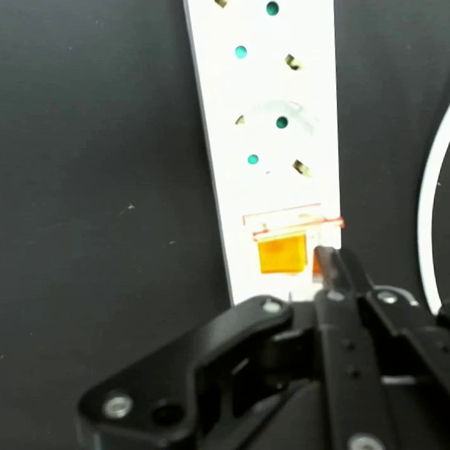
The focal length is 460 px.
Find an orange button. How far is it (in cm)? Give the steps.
Location: (283, 252)
Edge pixels: (259, 257), (305, 253)
Apparent span = sqrt((305 - 259)^2 + (257 - 253)^2) = 46 px
Real span ≈ 1.9 cm
Distance from the camera = focal length * real span / apparent span = 460 * 1.9 / 46 = 19.0 cm
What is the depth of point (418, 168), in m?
0.228
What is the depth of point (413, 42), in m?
0.202
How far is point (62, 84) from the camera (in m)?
0.188
